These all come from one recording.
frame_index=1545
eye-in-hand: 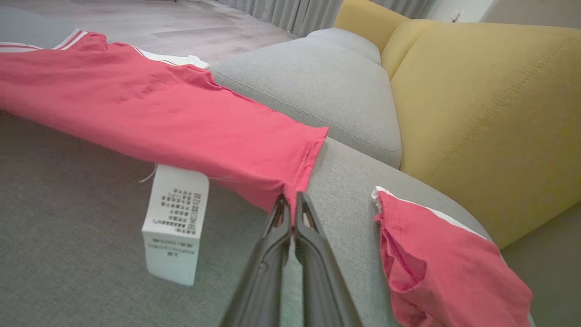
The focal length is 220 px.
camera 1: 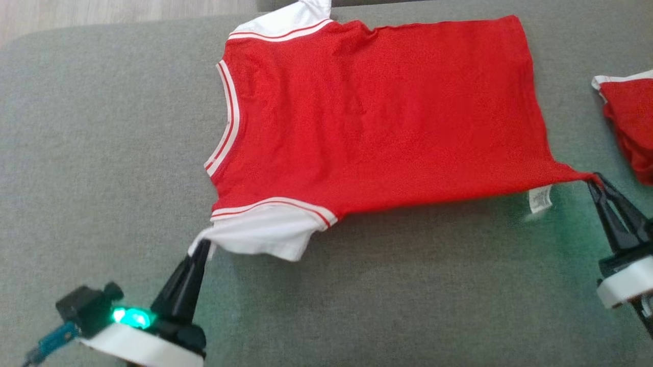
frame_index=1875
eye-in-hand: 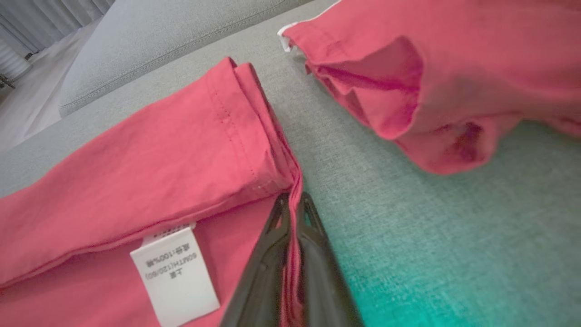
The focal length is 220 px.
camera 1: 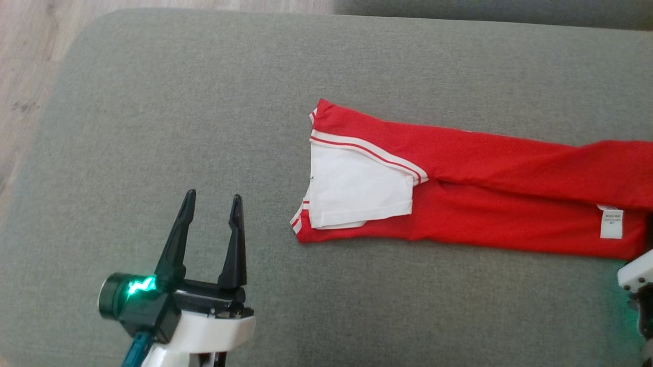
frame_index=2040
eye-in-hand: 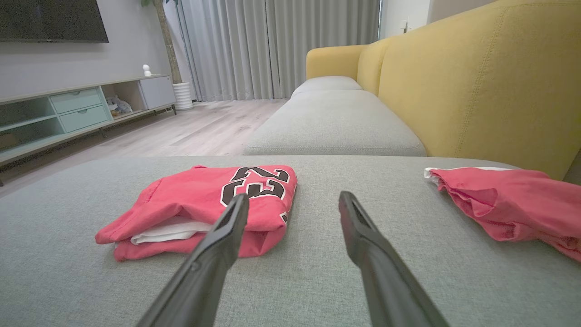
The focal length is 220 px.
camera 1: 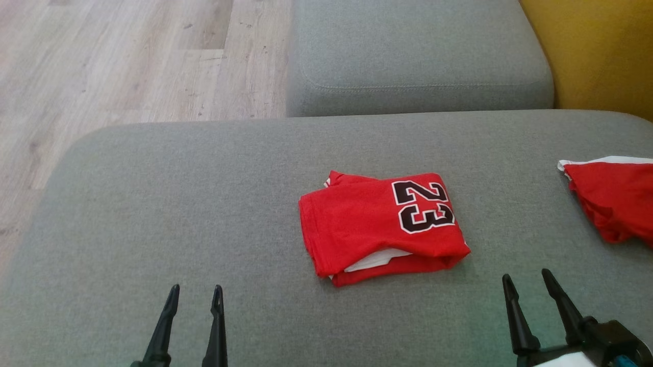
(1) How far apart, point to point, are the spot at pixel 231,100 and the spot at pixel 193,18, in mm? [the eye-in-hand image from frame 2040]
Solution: 1290 mm
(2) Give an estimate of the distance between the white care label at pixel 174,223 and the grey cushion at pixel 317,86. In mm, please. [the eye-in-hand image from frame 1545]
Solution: 566 mm
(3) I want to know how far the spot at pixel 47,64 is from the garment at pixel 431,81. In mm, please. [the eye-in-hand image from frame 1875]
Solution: 3277 mm
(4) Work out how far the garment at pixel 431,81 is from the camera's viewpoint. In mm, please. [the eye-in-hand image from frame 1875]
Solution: 61 mm
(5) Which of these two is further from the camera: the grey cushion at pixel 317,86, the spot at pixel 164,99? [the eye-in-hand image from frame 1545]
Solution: the grey cushion at pixel 317,86
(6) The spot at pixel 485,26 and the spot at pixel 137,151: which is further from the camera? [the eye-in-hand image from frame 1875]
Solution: the spot at pixel 137,151
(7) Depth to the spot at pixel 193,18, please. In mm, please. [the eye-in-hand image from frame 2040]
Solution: 3321 mm
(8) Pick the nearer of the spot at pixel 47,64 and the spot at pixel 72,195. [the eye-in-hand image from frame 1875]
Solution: the spot at pixel 72,195
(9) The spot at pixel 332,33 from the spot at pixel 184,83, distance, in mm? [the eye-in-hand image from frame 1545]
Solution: 1690 mm
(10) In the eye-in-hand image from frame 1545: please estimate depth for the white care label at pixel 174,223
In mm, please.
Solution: 105 mm
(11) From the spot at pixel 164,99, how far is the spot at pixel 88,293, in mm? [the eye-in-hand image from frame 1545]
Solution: 229 mm
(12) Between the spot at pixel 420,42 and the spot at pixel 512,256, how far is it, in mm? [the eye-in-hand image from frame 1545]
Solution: 1018 mm
